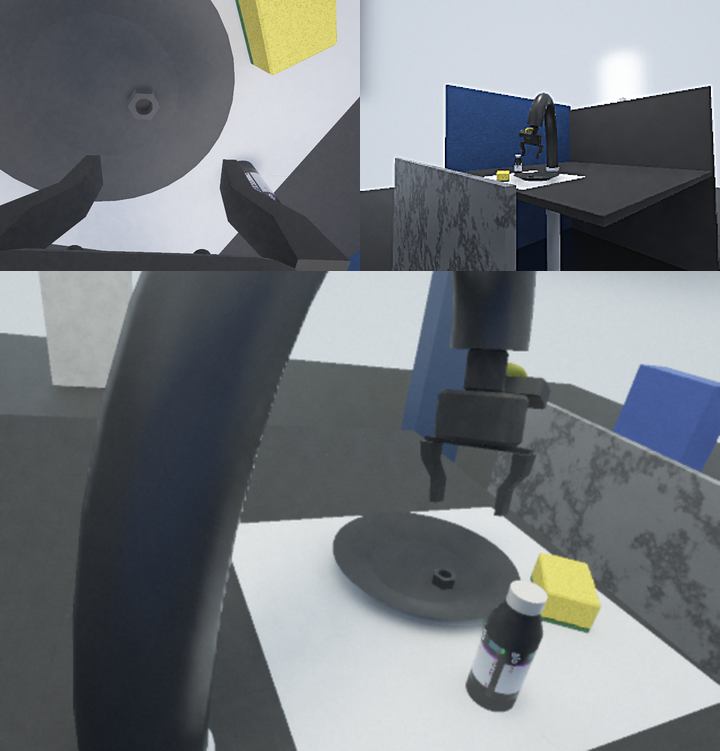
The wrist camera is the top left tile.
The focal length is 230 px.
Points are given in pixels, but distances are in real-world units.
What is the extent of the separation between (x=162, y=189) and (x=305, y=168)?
8.07 inches

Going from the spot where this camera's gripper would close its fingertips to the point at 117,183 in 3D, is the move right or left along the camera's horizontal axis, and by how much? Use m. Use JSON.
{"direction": "left", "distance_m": 0.058}

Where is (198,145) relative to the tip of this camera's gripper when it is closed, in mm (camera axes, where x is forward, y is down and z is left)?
(111, -12, -31)

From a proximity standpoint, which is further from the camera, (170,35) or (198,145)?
(198,145)

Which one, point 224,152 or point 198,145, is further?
point 224,152

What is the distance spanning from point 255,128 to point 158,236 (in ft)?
0.689

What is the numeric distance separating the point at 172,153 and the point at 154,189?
0.048 m

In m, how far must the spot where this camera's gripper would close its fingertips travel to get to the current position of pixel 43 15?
0.147

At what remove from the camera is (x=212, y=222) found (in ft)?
1.146

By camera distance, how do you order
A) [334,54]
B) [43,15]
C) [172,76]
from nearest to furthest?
[43,15], [172,76], [334,54]

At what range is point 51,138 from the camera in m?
0.224

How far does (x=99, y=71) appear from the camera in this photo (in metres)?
0.202

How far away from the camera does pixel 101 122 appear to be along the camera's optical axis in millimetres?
227

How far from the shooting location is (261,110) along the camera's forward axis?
0.857 feet

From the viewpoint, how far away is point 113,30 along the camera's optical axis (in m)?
0.188

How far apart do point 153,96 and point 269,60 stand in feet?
0.337

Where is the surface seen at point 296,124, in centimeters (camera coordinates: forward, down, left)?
(28.3, -1.3, -14.3)

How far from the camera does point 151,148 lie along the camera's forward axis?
0.826ft

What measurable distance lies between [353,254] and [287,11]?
1.879ft

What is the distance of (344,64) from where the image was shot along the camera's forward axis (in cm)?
25.2

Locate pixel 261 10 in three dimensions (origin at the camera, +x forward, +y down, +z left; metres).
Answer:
(0.168, -0.091, -0.059)

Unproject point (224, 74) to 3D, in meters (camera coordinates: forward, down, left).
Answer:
(0.210, -0.056, -0.040)

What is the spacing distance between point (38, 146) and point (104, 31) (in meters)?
0.126

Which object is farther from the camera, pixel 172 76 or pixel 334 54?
pixel 334 54

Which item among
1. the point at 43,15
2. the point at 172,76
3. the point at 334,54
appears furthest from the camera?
the point at 334,54

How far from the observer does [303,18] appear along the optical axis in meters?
0.177
